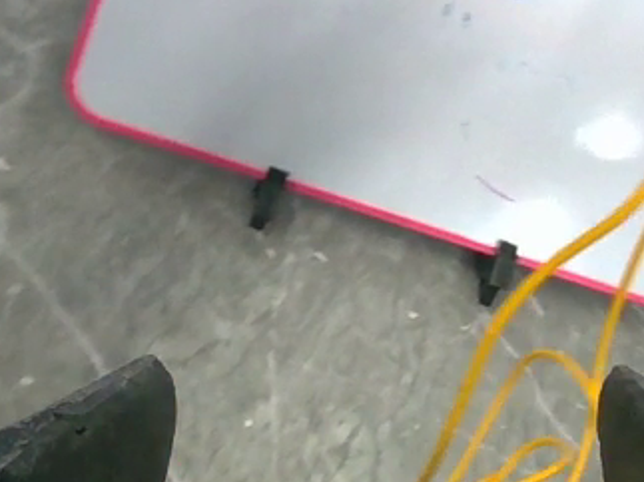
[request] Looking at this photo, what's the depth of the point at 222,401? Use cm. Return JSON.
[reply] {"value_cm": 45.0}
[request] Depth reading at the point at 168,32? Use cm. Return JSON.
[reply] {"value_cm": 53.0}
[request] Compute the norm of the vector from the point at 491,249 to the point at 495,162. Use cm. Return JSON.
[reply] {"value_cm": 5.6}
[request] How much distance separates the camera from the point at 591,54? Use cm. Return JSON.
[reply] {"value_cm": 54.9}
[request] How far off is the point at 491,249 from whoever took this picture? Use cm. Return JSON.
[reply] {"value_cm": 53.9}
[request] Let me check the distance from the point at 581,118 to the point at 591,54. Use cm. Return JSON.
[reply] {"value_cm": 4.2}
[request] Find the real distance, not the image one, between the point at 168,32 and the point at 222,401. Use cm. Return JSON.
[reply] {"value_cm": 22.5}
